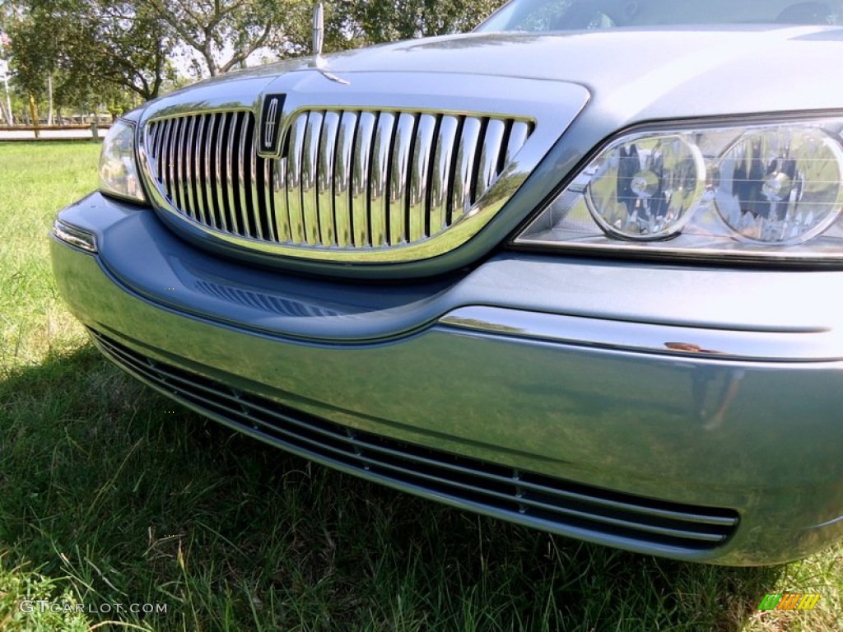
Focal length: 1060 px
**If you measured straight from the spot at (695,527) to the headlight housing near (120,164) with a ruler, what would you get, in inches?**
Roughly 67.0 inches.

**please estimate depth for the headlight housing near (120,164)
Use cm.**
Roughly 272.8 centimetres from the viewpoint.

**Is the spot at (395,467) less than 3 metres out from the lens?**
yes

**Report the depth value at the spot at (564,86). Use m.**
1.997 metres from the camera.

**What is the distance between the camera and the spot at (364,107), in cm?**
Somewhere near 215.9 centimetres.

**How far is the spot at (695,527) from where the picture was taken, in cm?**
It's roughly 189.7 centimetres from the lens.

